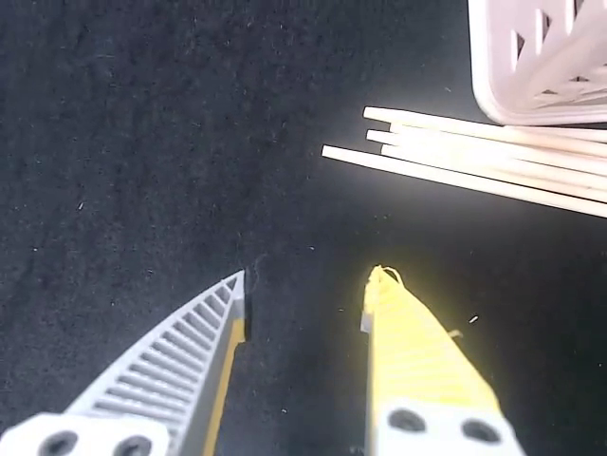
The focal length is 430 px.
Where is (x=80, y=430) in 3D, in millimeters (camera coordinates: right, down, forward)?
(-35, 34, 70)

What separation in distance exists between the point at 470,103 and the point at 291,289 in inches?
4.38

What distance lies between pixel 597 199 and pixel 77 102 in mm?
227

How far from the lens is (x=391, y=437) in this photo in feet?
0.24

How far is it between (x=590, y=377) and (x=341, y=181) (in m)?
0.14

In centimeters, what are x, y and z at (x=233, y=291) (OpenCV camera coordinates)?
(-1.7, 2.0, 12.4)

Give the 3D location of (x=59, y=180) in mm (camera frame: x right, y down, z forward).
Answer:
(-100, -18, 186)

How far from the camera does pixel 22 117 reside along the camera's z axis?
0.606 ft

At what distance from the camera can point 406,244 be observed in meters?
0.19

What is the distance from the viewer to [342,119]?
0.19 meters

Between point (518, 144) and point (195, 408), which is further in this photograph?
point (518, 144)

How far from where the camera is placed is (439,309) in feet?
0.61

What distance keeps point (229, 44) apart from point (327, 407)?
0.16m

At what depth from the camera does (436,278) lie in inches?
7.36

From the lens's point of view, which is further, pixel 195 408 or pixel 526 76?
pixel 526 76

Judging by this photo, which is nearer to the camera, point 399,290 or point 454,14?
point 399,290

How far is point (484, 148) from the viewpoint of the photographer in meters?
0.18

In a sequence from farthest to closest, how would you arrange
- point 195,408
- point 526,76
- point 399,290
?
point 526,76
point 399,290
point 195,408

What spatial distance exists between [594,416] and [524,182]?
0.11 metres

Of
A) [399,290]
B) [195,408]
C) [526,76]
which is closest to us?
[195,408]

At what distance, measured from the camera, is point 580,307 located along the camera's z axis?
18.7 cm

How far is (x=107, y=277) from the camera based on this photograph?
0.19 meters

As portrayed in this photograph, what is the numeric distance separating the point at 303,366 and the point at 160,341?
0.334ft
